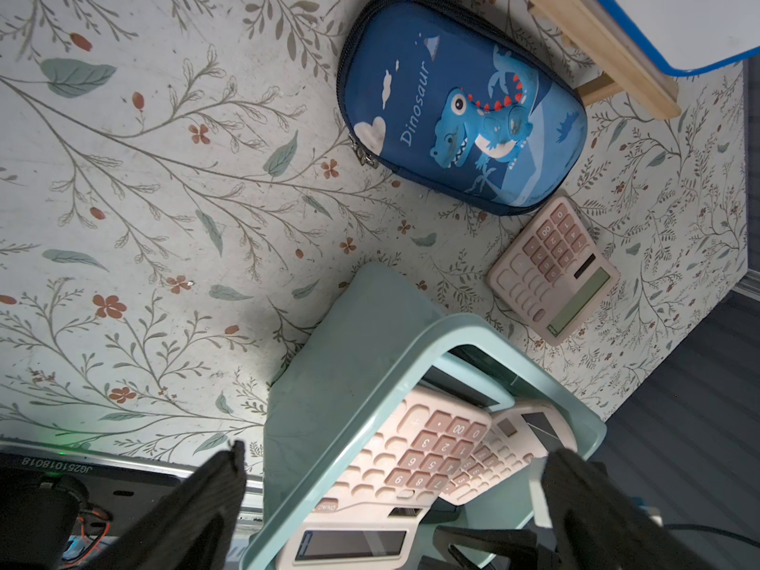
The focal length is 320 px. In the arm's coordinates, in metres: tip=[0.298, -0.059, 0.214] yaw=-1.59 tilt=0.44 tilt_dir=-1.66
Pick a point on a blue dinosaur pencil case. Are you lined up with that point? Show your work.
Blue dinosaur pencil case: pixel (457, 109)
Going straight down, the gripper lands at: (283, 236)
Offset right in the image ≈ 0.124 m
Offset up in the image ≈ 0.083 m
Image right, in the arm's axes = (cos(yaw), sin(yaw)) = (cos(-1.59), sin(-1.59)) = (-0.019, -1.000)
Image up, in the arm's axes = (-sin(yaw), cos(yaw)) = (1.000, -0.019)
Move = offset right × image right + offset up × image up = 0.124 × (-0.019, -1.000) + 0.083 × (1.000, -0.019) = (0.081, -0.126) m
New position = tip + move = (0.298, -0.059) + (0.081, -0.126) = (0.379, -0.185) m
Distance to move = √(0.081² + (-0.126)²) = 0.150 m
Lined up (within 0.02 m)? 0.150 ≥ 0.02, so no
